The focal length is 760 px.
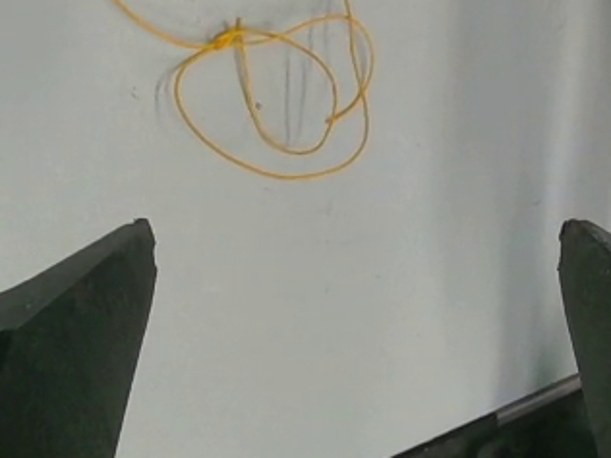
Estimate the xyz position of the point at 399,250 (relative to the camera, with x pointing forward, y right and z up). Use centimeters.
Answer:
(49.3, 6.1, -1.3)

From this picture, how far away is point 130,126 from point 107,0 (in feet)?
0.194

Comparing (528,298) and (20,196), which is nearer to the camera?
(20,196)

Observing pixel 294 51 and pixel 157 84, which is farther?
pixel 294 51

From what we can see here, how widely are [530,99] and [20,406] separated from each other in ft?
1.631

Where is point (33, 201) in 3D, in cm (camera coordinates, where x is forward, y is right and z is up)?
(34.5, -12.0, 1.3)

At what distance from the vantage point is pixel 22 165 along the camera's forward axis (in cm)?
33.8

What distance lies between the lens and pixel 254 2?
38.4 cm

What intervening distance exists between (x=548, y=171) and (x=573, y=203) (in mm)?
49

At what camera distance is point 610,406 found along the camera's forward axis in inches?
4.82

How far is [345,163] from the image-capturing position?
447mm

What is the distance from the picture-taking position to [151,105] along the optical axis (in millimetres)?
366

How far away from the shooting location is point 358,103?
44.3cm

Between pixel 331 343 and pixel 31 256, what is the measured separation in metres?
0.196

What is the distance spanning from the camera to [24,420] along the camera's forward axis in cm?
10.0

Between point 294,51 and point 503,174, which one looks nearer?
point 294,51

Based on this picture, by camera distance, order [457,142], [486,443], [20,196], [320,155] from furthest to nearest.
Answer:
[486,443], [457,142], [320,155], [20,196]

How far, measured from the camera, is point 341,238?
460mm

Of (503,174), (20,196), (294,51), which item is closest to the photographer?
(20,196)

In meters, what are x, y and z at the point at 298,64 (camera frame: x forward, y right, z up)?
(0.410, -0.004, 0.090)

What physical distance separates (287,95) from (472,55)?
0.497 feet

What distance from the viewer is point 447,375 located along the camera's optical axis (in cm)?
55.3

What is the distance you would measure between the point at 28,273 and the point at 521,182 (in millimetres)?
353
